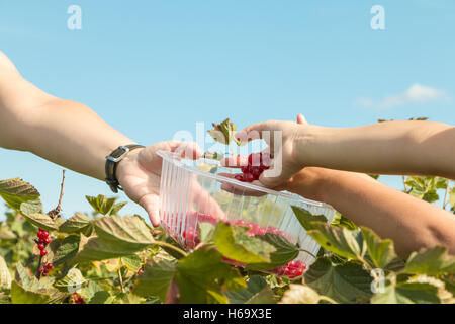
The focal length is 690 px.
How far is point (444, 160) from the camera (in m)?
0.65
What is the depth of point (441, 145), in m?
0.65
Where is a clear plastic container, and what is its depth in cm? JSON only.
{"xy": [229, 204], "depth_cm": 68.8}
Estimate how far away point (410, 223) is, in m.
0.71
